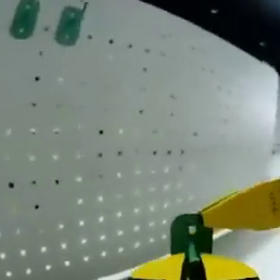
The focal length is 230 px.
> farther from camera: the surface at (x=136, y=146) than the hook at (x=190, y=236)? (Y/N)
Y.
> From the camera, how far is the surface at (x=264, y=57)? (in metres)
Around 4.120 metres.
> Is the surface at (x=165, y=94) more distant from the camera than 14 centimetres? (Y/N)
Y.
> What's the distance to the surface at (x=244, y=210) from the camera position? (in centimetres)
I'd say 10.0 centimetres.
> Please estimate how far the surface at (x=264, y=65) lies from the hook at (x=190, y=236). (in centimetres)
Best guess: 46.3 centimetres.
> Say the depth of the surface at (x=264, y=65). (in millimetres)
Somewhere near 440 millimetres.
